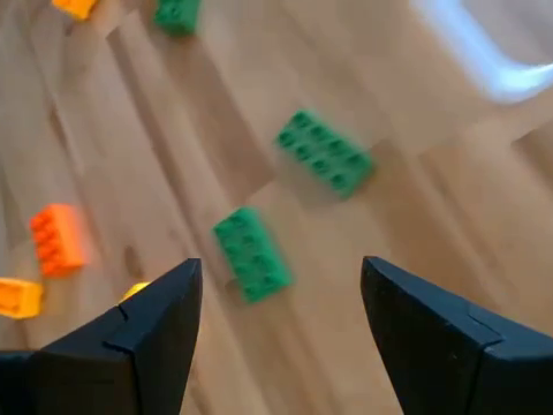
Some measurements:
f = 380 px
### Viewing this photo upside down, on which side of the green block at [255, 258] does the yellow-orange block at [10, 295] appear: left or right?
right

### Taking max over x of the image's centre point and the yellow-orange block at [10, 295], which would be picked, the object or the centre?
the centre

